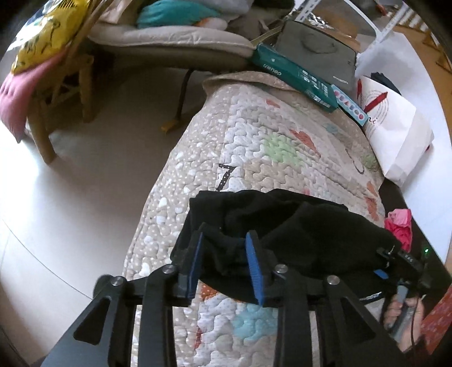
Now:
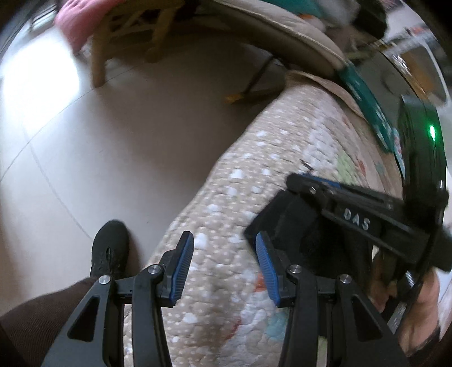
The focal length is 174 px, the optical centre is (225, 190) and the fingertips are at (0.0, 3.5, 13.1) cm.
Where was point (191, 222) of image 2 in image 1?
[136, 256]
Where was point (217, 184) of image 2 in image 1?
[148, 217]
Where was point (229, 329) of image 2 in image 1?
[193, 339]
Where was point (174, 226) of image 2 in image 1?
[126, 264]
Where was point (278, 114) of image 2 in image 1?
[194, 129]
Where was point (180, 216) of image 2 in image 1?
[128, 254]
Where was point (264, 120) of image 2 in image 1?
[182, 140]
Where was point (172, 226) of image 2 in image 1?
[125, 264]
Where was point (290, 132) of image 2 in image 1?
[205, 142]
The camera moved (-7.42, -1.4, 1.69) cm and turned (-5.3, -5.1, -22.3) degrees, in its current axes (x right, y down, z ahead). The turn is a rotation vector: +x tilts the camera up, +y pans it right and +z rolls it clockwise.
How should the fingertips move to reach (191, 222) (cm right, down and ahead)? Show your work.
In image 1: (136, 256)
Lens distortion: too large to triangulate
Estimated depth ~ 17.4 cm
Right of the camera = (x - centre x) * depth / focal length = (191 - 225) * 17.4 / 174 = -3.4 cm
Down from the camera = (y - centre y) * depth / focal length = (222 - 190) * 17.4 / 174 = 3.2 cm
Offset = (right, down, depth) - fingertips = (-3.4, 3.2, 17.4) - (0.0, 3.5, 13.1) = (-3.4, -0.3, 4.3) cm
Between the fingers? no
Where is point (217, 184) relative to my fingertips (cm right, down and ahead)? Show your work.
In image 1: (148, 217)
Lens distortion: too large to triangulate
Estimated depth ~ 19.8 cm
Right of the camera = (x - centre x) * depth / focal length = (217 - 225) * 19.8 / 174 = -0.9 cm
Down from the camera = (y - centre y) * depth / focal length = (184 - 190) * 19.8 / 174 = -0.7 cm
Offset = (right, down, depth) - fingertips = (-0.9, -0.7, 19.8) - (0.0, 3.5, 13.1) = (-0.9, -4.2, 6.7) cm
Between the fingers? no
